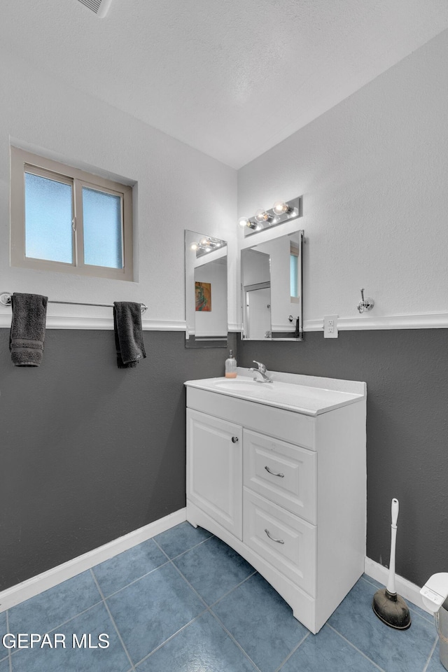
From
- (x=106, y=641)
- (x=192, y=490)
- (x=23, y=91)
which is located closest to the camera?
(x=106, y=641)

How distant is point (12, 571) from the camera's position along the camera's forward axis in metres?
1.36

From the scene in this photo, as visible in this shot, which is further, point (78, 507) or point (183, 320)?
point (183, 320)

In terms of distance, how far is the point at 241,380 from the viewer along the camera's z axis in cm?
207

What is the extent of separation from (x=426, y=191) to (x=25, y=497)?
7.41 feet

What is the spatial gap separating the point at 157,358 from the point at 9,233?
943 mm

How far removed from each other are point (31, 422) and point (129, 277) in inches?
36.2

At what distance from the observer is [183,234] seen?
6.51 ft

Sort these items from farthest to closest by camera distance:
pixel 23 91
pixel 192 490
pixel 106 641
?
1. pixel 192 490
2. pixel 23 91
3. pixel 106 641

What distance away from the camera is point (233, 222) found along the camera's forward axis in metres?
2.29

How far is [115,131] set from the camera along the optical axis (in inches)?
66.4

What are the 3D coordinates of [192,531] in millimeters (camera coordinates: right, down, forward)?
(-191, 1176, 1840)

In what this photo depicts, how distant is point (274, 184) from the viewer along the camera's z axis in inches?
79.3

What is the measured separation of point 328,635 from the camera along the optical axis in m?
1.19

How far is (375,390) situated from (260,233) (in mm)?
1269

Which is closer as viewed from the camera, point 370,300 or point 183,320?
point 370,300

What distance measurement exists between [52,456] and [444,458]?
5.79 feet

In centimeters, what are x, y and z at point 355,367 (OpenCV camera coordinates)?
(68, 17, 159)

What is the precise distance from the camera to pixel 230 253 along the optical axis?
2.27 m

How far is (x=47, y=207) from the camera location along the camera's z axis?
1581mm

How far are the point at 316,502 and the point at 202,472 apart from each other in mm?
799

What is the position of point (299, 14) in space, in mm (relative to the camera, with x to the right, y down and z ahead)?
(302, -1279, 1217)

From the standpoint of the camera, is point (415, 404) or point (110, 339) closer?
point (415, 404)
